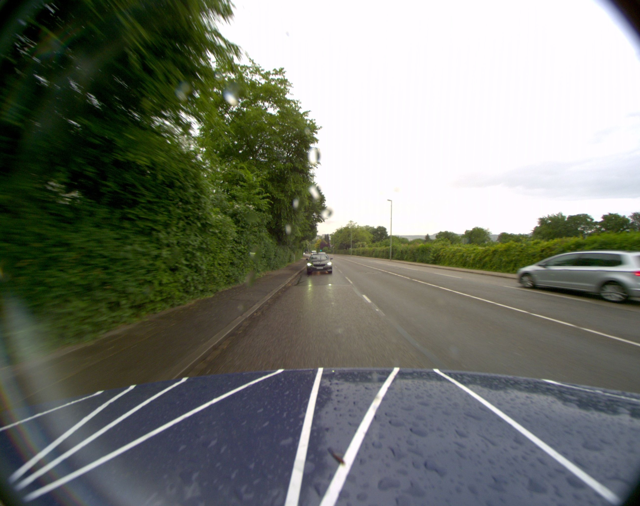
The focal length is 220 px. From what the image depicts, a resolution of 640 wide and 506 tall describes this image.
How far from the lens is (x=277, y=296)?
351 inches

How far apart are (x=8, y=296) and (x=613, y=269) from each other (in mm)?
12978

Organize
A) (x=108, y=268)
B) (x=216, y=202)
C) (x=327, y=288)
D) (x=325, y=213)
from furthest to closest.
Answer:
(x=325, y=213) > (x=327, y=288) > (x=216, y=202) > (x=108, y=268)

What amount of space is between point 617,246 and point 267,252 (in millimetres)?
17884

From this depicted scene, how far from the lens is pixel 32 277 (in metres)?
2.83

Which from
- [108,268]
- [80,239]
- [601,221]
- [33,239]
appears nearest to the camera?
[33,239]

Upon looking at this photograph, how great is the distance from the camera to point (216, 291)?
7.72 metres

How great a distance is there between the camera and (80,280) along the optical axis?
11.0ft

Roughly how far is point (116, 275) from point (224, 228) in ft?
11.7

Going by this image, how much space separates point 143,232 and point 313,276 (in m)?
12.2

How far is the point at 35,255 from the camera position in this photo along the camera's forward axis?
2.85 m

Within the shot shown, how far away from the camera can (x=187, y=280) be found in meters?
5.86

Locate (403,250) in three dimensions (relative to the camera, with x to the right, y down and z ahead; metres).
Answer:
(13.40, -0.86, 36.54)

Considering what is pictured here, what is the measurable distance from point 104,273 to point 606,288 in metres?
12.4

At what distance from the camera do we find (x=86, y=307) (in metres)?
3.51

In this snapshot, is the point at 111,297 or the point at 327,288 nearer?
the point at 111,297

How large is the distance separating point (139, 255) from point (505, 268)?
20646 millimetres

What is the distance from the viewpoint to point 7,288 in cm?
266

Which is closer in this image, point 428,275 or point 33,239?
point 33,239

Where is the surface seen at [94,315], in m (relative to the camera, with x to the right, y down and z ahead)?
(-3.68, 0.97, 3.65)

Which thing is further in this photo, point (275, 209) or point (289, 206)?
point (289, 206)

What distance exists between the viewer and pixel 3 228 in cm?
279

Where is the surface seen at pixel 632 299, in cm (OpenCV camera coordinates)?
(856, 121, 618)
